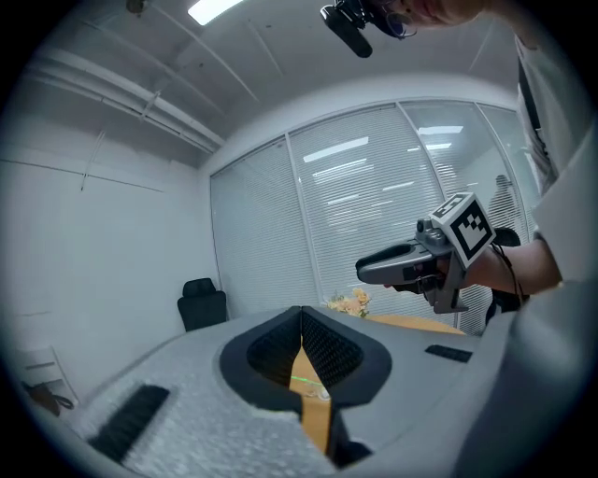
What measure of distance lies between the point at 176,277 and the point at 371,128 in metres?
2.384

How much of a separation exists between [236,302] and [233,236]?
736mm

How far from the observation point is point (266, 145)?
129.6cm

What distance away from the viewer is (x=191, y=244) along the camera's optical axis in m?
1.427

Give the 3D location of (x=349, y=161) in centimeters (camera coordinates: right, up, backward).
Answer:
(41.4, 64.1, -103.9)

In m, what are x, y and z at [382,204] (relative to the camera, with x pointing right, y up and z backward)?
(0.626, 0.256, -0.961)

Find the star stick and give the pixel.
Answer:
[303, 380]

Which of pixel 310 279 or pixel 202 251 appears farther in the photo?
pixel 202 251

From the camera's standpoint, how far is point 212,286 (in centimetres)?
136.9

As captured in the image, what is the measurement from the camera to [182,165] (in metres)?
1.457

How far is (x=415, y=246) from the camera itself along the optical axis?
17.6 cm

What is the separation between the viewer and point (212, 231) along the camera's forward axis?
59.91 inches

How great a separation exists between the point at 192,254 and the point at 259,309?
100.1cm

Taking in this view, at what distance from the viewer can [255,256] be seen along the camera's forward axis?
4.337 feet

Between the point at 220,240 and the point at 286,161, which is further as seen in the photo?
the point at 220,240

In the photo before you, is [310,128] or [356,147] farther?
[310,128]

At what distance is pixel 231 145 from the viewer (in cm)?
148.0

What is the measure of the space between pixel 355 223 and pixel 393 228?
0.292 meters
